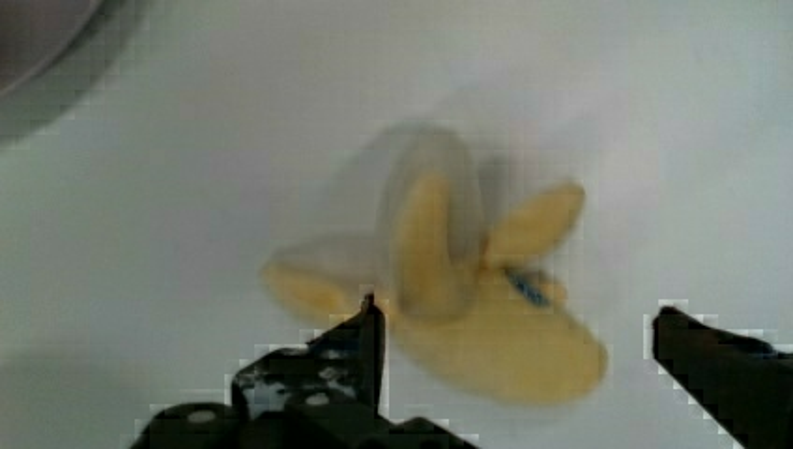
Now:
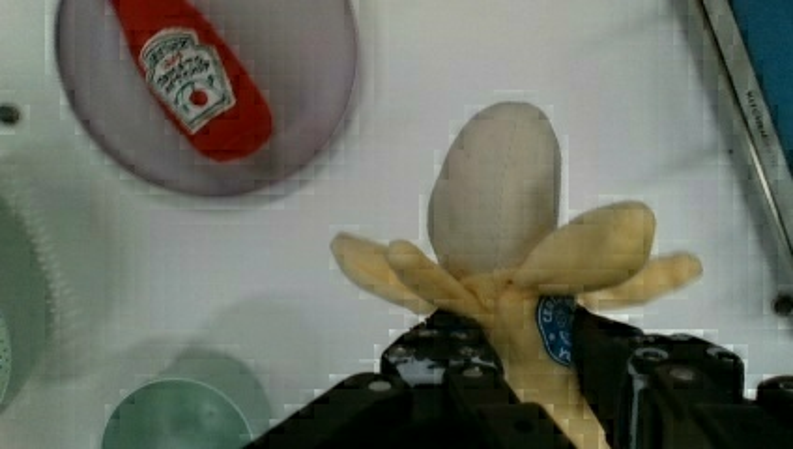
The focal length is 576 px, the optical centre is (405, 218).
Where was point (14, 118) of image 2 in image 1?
out of view
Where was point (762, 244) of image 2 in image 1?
out of view
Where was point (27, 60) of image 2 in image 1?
out of view
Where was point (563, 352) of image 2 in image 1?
moved
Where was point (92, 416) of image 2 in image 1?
out of view
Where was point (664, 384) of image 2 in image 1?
on the gripper
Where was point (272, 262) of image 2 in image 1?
out of view
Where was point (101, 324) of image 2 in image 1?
out of view
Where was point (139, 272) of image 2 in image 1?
out of view
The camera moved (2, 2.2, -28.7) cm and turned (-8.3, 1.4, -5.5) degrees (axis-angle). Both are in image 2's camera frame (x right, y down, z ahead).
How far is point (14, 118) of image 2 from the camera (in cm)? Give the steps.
Match in image 1: out of view, so can't triangulate
Estimated depth ≈ 48.8 cm
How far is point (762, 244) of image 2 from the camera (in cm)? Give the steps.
Match in image 1: out of view, so can't triangulate
Estimated depth ≈ 49.1 cm
